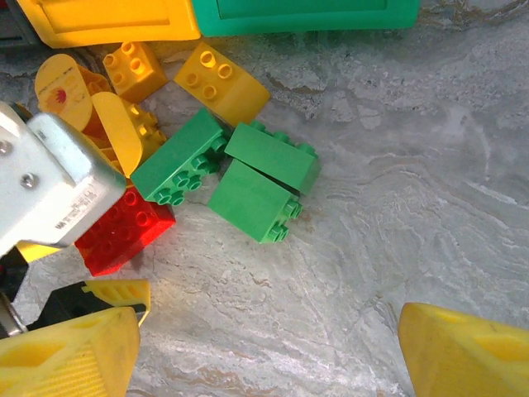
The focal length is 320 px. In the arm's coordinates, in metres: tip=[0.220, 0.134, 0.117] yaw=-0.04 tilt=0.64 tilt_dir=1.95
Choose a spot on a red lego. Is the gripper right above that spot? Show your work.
Red lego: at (125, 232)
Where the gripper would land: (319, 280)
Offset right in the picture ≈ -0.122 m
Offset up in the picture ≈ 0.031 m
Picture right, in the arm's axes = (cos(yaw), sin(yaw)) = (cos(-0.04), sin(-0.04)) = (0.999, -0.040)
Picture up, in the arm's axes = (-sin(yaw), cos(yaw)) = (0.040, 0.999)
Move = offset right × picture right + offset up × picture up = -0.122 × (0.999, -0.040) + 0.031 × (0.040, 0.999) = (-0.121, 0.036) m
Target = tip + move = (0.220, 0.134) + (-0.121, 0.036) = (0.099, 0.170) m
Length of the move = √((-0.121)² + 0.036²) = 0.126 m
Lined up (within 0.02 m)? 0.126 ≥ 0.02, so no
